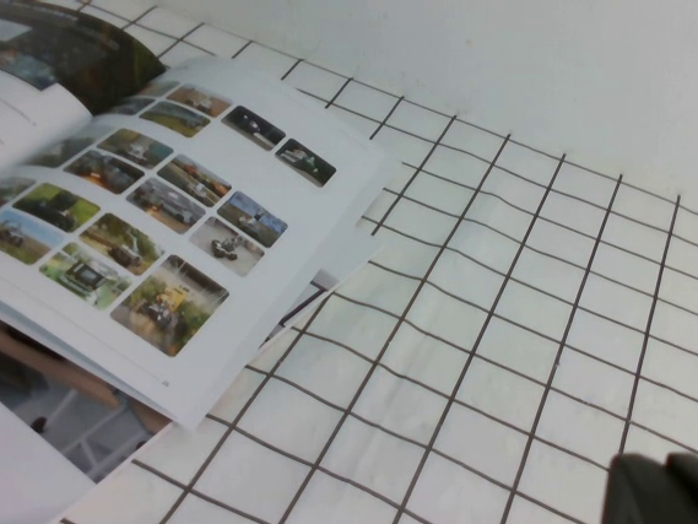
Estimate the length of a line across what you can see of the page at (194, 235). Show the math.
Real span ≈ 18.2 cm
Endpoints: (69, 137), (287, 308)
Apparent span = √((287 - 69)² + (308 - 137)²) = 277 px
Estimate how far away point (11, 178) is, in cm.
44.1
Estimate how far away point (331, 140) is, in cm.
55.4
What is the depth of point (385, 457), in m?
0.39
